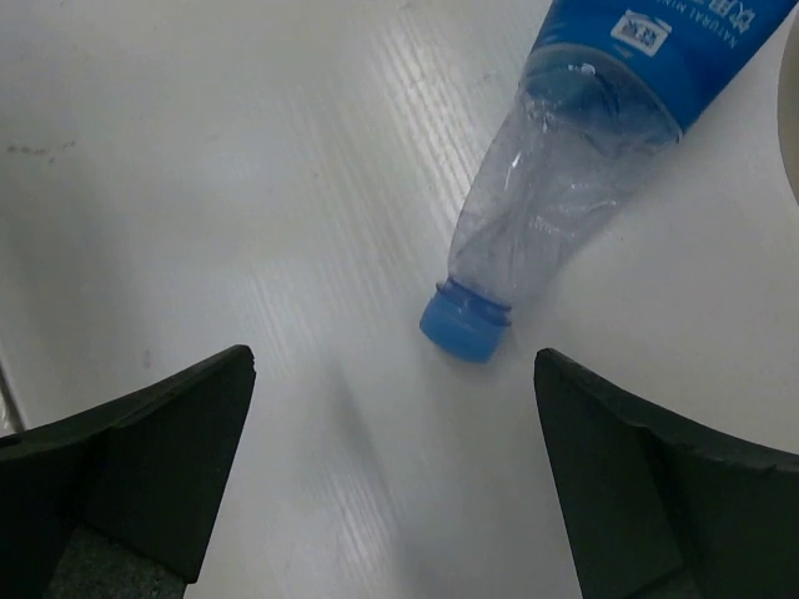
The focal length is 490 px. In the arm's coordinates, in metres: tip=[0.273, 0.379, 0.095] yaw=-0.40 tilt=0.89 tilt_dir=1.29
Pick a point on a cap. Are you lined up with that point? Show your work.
Cap: at (465, 325)
Going straight down, the gripper lands at: (423, 339)
Offset right in the image ≈ 0.020 m
Offset up in the image ≈ 0.009 m
Image right, in the arm's axes = (cos(yaw), sin(yaw)) = (cos(-0.40), sin(-0.40)) = (0.921, -0.389)
Image up, in the arm's axes = (-sin(yaw), cos(yaw)) = (0.389, 0.921)
Move = offset right × image right + offset up × image up = 0.020 × (0.921, -0.389) + 0.009 × (0.389, 0.921) = (0.022, 0.001) m
Target = tip + move = (0.273, 0.379) + (0.022, 0.001) = (0.295, 0.380) m
Distance to move = √(0.022² + 0.001²) = 0.022 m
Lined up (within 0.02 m)? 0.022 ≥ 0.02, so no
